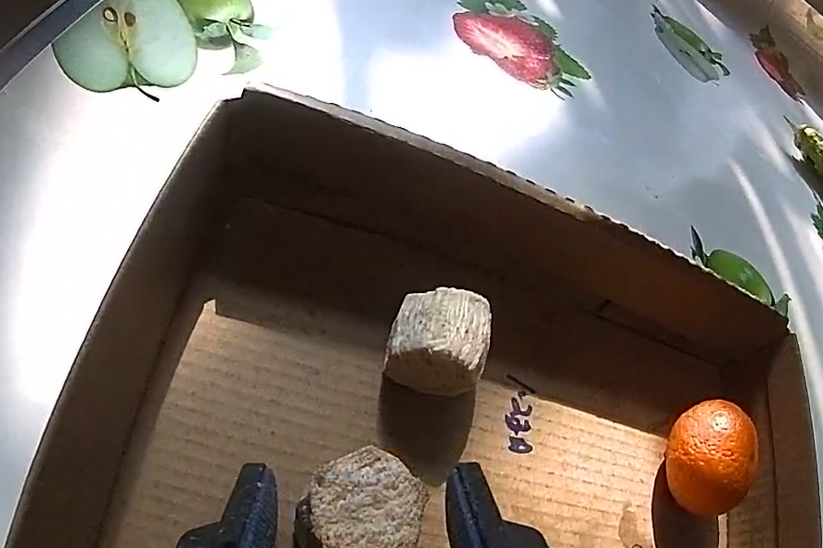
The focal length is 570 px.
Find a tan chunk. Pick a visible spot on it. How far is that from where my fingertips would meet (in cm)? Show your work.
Where the fingertips would meet: pixel (361, 478), depth ≈ 13.1 cm
Tan chunk: pixel (439, 334), depth ≈ 13.3 cm
Forward = object depth − fingertip depth = 13.3 − 13.1 = 0.2 cm
Right of the fingertips ≈ 1.8 cm
Down from the fingertips ≈ -3.4 cm
Straight-line distance = √(forward² + right² + down²) = √(0.2² + 1.8² + (-3.4)²) = 3.9 cm
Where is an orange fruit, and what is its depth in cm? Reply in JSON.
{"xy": [713, 442], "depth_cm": 14.0}
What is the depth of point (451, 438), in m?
0.147
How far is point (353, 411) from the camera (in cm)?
14.4
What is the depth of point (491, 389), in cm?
15.7
